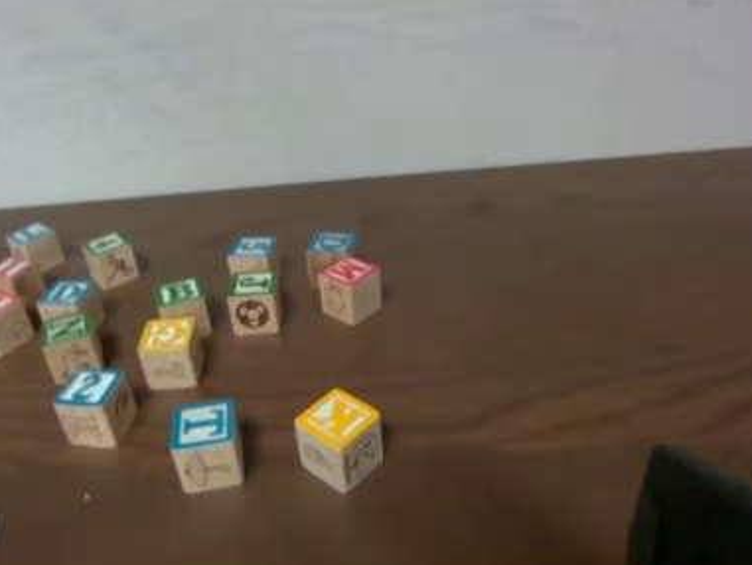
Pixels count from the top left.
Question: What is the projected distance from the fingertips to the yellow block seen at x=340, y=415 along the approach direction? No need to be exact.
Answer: Approx. 18 cm

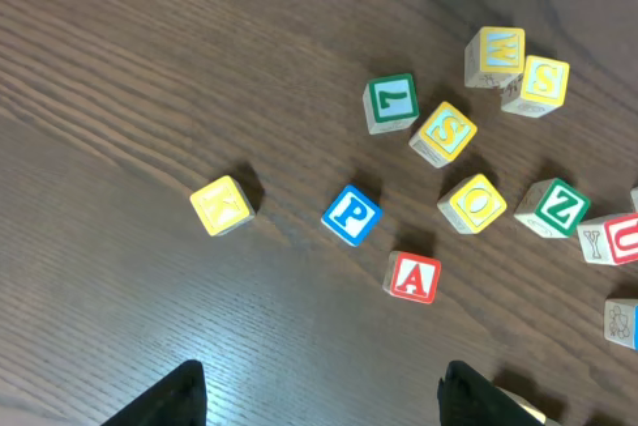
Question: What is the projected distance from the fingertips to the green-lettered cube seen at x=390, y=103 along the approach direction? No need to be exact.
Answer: Approx. 22 cm

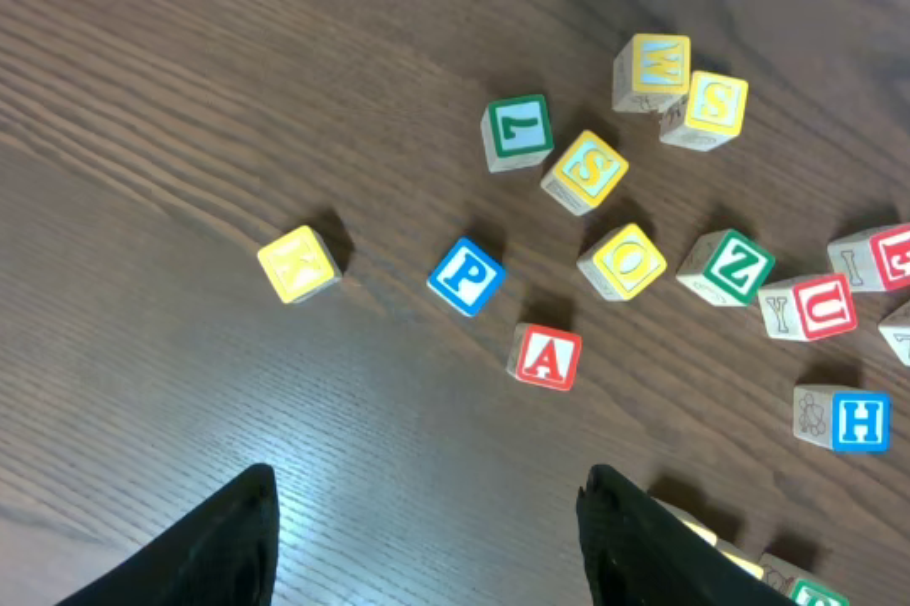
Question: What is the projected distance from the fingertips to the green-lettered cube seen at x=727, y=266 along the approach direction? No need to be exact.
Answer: Approx. 19 cm

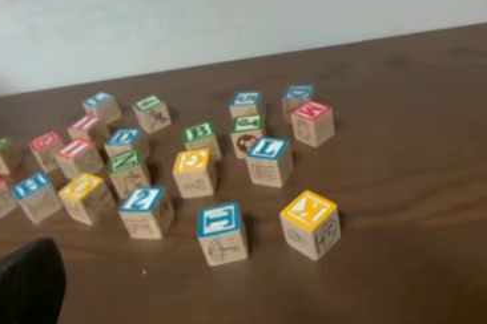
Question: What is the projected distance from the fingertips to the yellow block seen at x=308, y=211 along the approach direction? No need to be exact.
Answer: Approx. 17 cm

